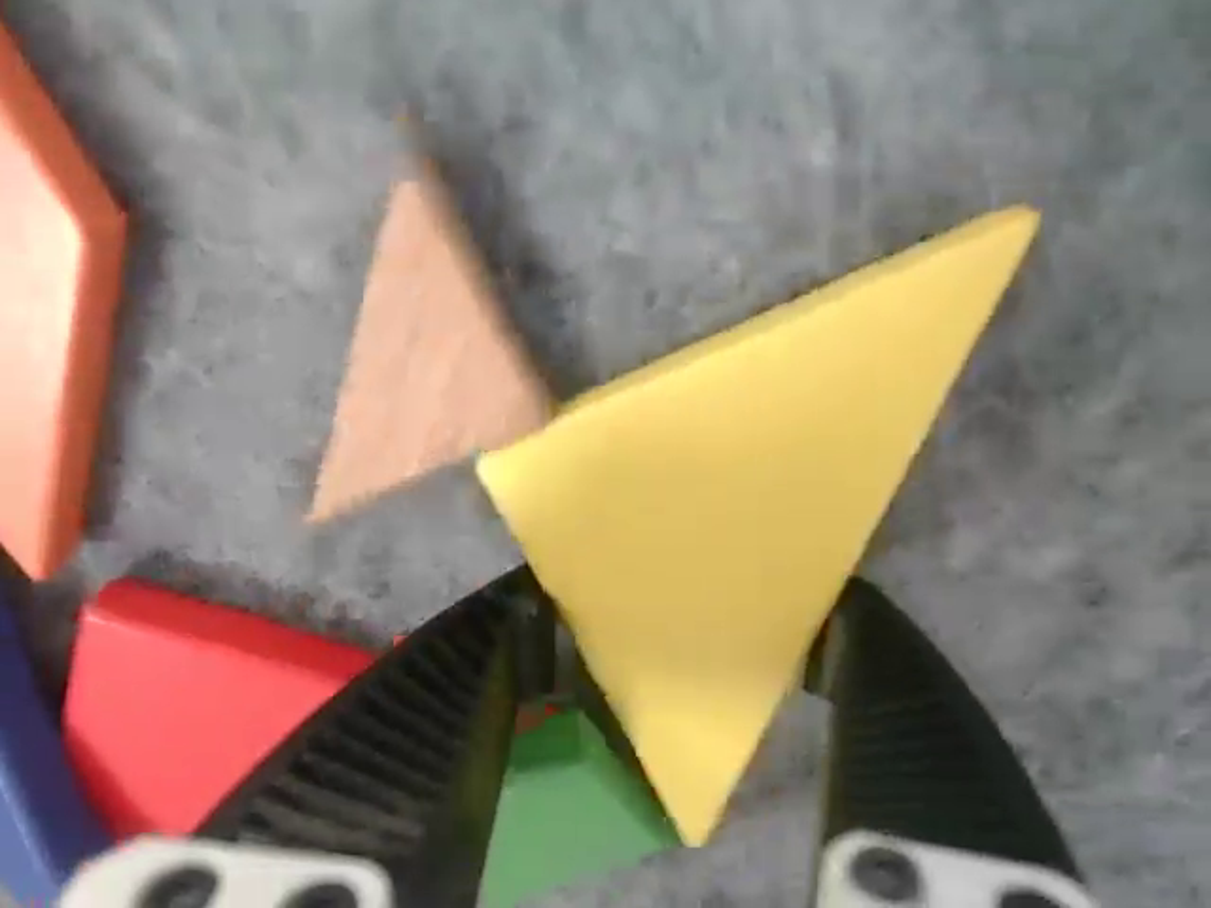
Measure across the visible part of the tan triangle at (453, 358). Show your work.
Actual size ≈ 2.3 cm
Opposite edges: (354, 334), (543, 381)
Size in the image = sqrt((543 - 354)^2 + (381 - 334)^2) = 195 px
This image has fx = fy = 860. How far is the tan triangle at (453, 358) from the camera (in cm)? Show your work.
Distance = focal length * actual size / size in the image = 860 * 2.3 / 195 = 10.1 cm
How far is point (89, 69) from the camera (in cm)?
9.4
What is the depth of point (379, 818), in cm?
8.1
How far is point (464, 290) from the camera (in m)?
0.097
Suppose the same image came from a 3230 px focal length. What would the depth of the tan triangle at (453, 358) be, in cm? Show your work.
Distance = focal length * actual size / size in the image = 3230 * 2.3 / 195 = 38.1 cm
